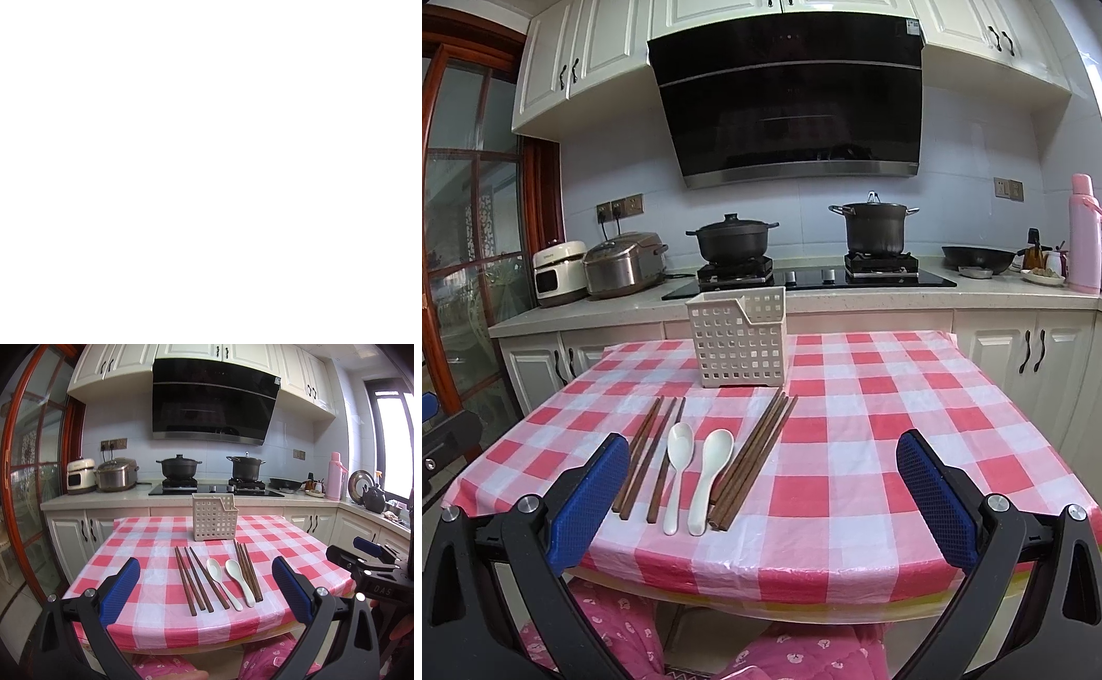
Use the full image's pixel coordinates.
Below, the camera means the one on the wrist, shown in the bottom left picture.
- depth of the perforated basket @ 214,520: 0.514 m
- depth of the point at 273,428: 1.276 m
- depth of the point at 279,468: 1.408 m
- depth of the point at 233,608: 0.261 m
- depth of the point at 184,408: 0.935 m
